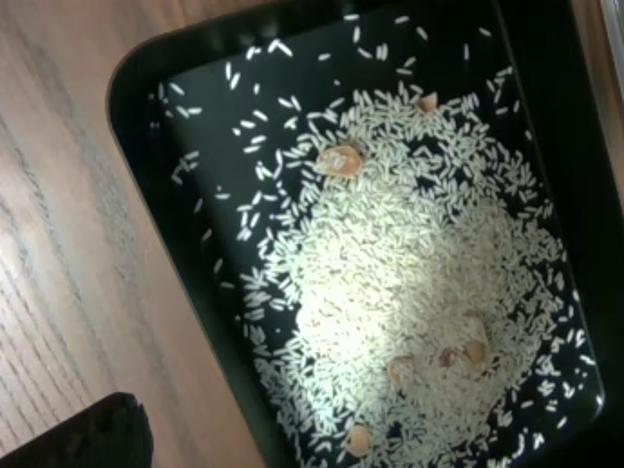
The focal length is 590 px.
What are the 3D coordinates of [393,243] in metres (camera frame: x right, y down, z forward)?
(0.039, 0.004, 0.275)

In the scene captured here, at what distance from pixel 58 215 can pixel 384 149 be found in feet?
0.454

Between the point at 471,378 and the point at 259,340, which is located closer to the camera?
the point at 259,340

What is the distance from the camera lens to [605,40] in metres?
0.282

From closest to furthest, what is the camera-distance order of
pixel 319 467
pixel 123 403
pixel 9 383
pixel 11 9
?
1. pixel 123 403
2. pixel 11 9
3. pixel 9 383
4. pixel 319 467

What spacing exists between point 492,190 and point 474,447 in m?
0.136

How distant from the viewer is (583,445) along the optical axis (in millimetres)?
317

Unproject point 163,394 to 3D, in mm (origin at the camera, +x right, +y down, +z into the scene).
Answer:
(-64, 70, 270)

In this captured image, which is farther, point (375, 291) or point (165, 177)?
point (375, 291)

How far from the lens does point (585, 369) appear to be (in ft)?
1.025

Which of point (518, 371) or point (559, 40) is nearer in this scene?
point (559, 40)

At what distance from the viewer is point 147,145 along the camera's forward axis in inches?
9.44

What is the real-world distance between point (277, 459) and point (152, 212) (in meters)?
0.130

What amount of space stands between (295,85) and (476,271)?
4.95 inches

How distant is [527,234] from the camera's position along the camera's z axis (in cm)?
29.0

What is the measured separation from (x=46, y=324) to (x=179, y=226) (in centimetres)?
6.7

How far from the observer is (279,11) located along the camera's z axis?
230 millimetres

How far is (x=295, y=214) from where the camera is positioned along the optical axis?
0.264 meters

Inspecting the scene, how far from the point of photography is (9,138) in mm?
241

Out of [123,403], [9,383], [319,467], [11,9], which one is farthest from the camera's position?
[319,467]

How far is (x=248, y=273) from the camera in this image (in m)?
0.265

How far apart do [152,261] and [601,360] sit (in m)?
0.240

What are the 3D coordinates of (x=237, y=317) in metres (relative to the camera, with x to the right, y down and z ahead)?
(-0.032, 0.037, 0.267)
